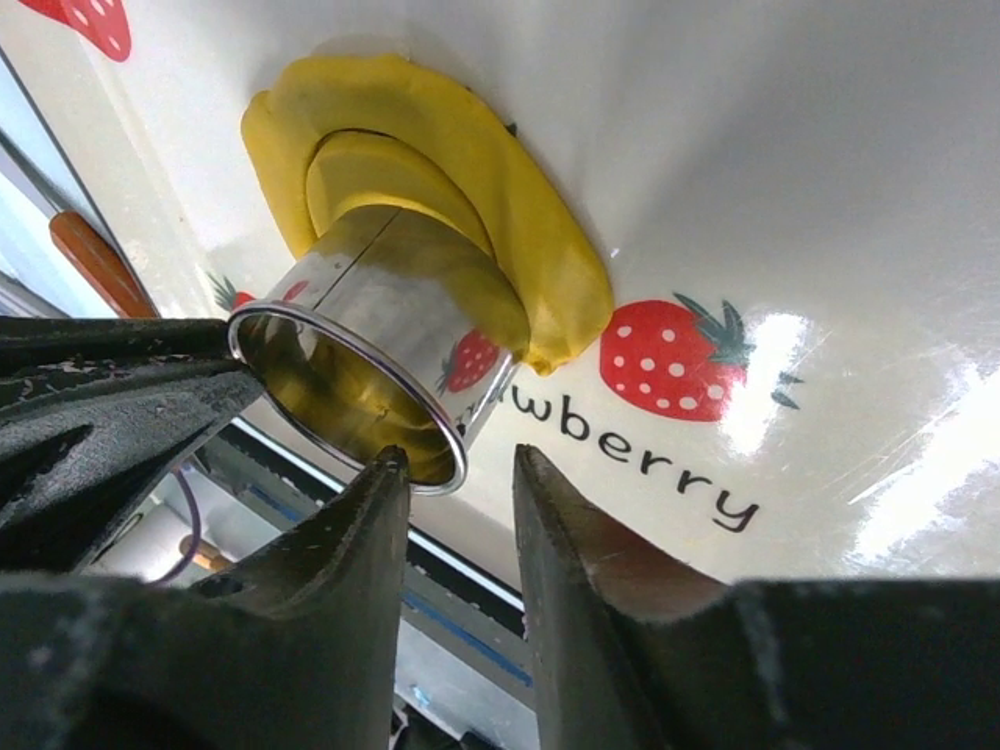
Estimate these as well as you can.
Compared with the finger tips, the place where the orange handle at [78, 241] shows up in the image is higher.
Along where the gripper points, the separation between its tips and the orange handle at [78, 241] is 16.1 cm.
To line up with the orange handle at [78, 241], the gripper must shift left.
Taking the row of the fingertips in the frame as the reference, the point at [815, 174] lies above it.
